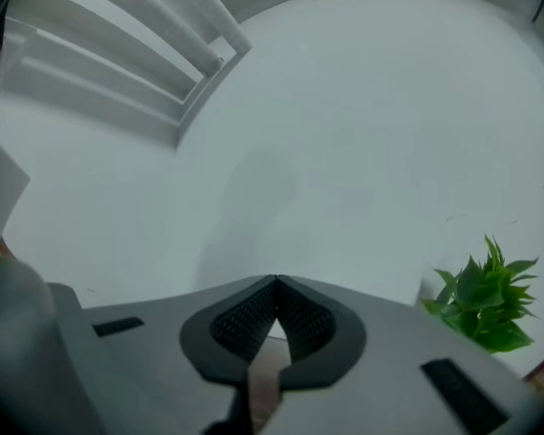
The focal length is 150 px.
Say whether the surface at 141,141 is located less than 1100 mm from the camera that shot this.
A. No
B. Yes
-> B. Yes
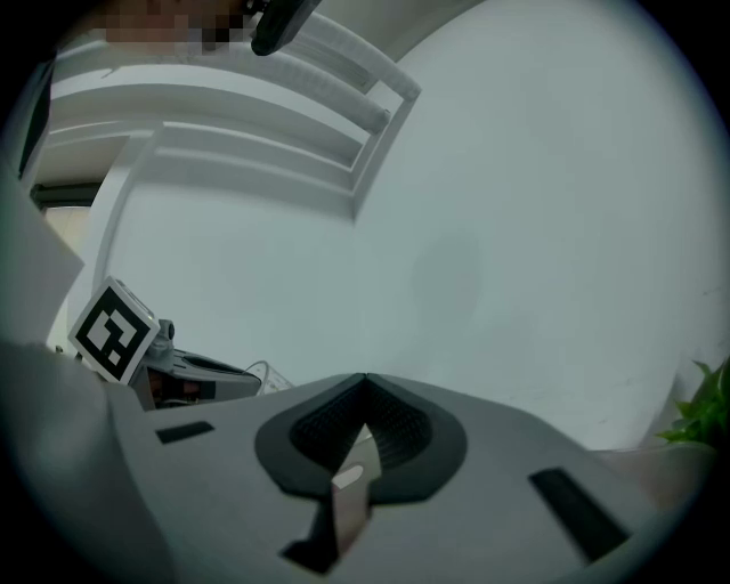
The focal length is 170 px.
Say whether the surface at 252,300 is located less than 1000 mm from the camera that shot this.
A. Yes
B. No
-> A. Yes
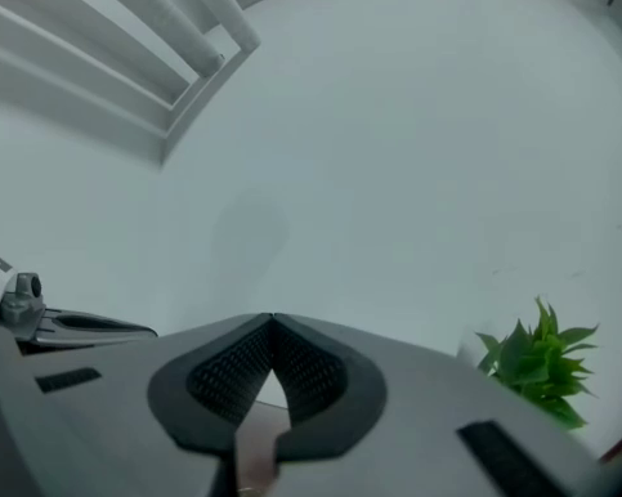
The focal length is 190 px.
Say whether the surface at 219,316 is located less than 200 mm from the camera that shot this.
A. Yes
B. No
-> B. No
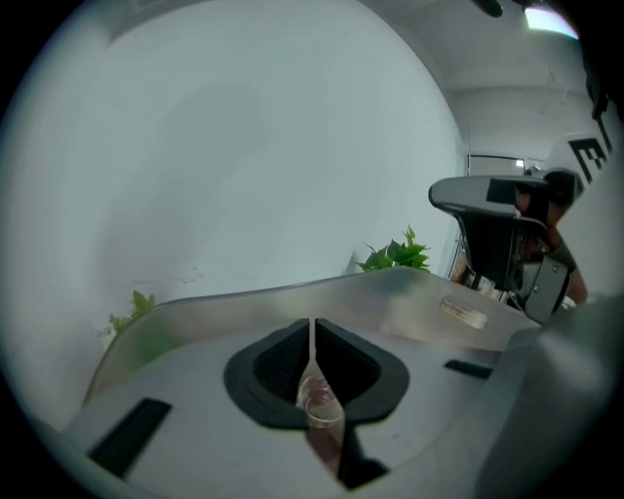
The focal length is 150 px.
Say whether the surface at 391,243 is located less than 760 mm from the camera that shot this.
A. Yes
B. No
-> A. Yes
